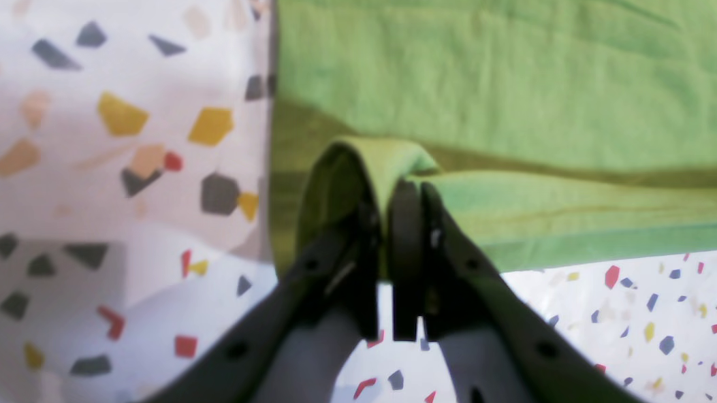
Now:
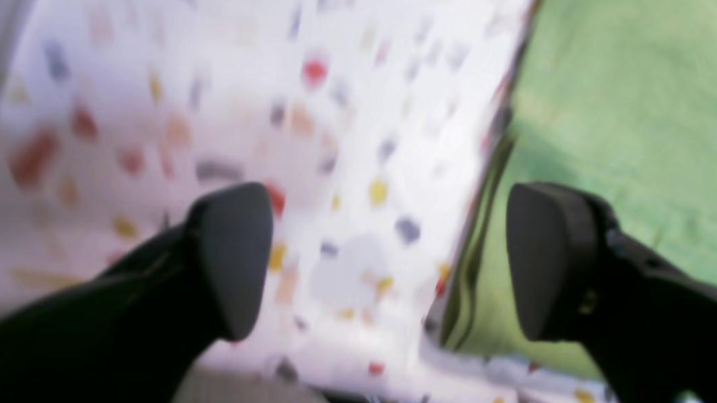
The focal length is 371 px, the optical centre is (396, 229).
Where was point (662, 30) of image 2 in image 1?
[429, 70]
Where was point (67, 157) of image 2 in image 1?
out of view
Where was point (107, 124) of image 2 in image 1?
out of view
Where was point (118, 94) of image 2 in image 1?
out of view
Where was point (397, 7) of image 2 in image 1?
out of view
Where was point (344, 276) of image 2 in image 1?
out of view
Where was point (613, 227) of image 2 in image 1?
on the gripper
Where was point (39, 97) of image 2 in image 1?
out of view
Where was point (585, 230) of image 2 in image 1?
on the gripper
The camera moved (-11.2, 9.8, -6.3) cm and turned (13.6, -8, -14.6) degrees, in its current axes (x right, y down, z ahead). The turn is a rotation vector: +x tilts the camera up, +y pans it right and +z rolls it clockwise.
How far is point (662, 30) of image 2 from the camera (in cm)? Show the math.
Match in image 1: (429, 70)
Lens distortion: small
With the camera's turn undone = (429, 70) rotated by (-13.6, 8, 14.6) degrees = (505, 182)
Parallax in x = 505 - 662 = -157 px
Pixels from centre = 505 - 396 = 109 px
Depth = (focal length * move right - pixels from centre * move ahead) / parallax = (371 * (-11.2) - 109 * (-6.3)) / (-157) = (-4155.2 - (-686.7)) / (-157) = -3468.5 / (-157) = 22.1 cm
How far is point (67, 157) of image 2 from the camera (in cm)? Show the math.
Match in image 1: out of view, so can't triangulate
Estimated depth ≈ 14.7 cm
